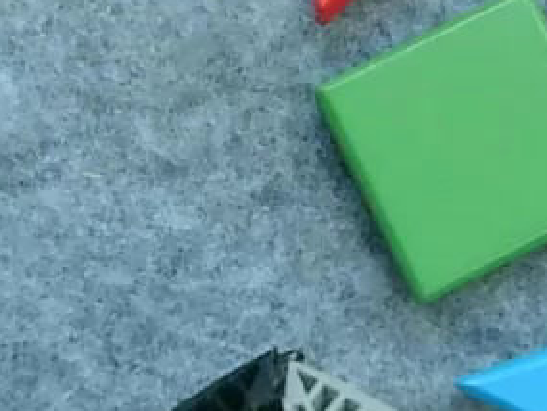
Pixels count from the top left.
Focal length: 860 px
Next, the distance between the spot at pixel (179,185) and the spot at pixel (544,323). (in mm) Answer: ~61 mm
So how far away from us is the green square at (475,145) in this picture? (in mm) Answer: ~124 mm
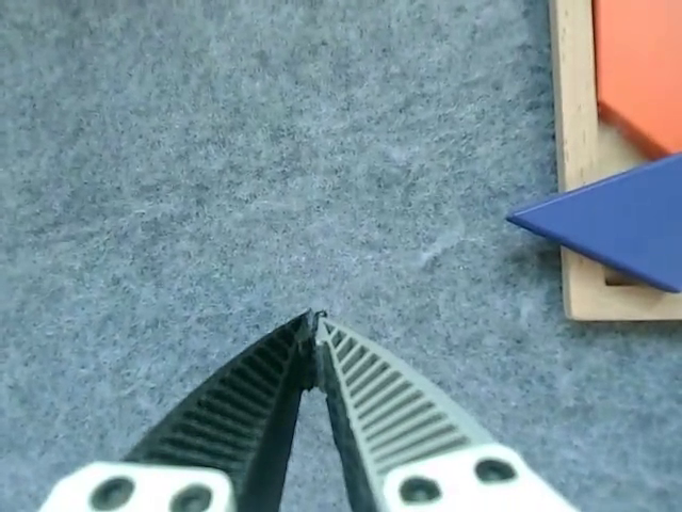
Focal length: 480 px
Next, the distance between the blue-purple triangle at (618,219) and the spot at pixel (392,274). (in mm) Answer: ~65 mm
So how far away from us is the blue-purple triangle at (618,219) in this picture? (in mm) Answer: ~127 mm
